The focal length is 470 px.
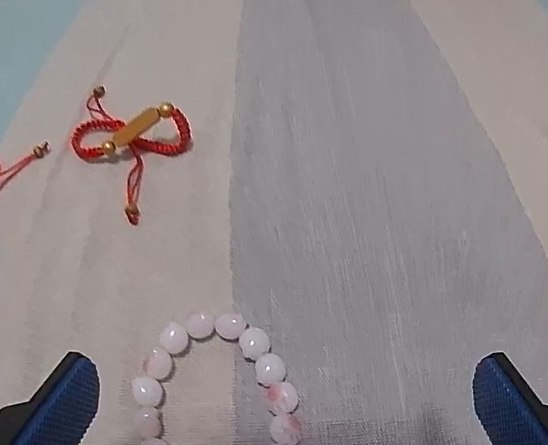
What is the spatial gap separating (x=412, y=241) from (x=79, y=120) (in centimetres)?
20.3

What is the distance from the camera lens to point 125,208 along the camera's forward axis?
0.22m

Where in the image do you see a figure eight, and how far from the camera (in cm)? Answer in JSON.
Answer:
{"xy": [130, 137], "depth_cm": 23.2}

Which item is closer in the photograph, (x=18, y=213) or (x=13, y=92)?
(x=18, y=213)

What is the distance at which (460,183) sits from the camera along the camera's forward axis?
0.753ft

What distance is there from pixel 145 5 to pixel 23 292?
0.27 meters

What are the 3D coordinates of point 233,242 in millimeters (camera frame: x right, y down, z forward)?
(-18, 9, 210)

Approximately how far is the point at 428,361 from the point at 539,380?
52mm

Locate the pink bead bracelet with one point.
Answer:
(218, 415)

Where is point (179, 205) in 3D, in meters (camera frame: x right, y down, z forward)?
(-0.046, -0.008, 0.222)

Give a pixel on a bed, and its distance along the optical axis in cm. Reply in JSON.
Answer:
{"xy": [392, 100], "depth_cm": 27.1}

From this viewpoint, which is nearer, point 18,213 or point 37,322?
point 37,322

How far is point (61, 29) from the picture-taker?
0.34m

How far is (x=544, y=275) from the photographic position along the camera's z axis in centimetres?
19.7

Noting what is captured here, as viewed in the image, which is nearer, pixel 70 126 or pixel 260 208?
pixel 260 208

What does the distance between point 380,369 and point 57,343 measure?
136mm

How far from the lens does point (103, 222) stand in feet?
0.71

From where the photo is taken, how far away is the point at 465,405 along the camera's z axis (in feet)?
0.54

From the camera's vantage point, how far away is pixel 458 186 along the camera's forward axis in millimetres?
229

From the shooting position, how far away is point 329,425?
0.16 m
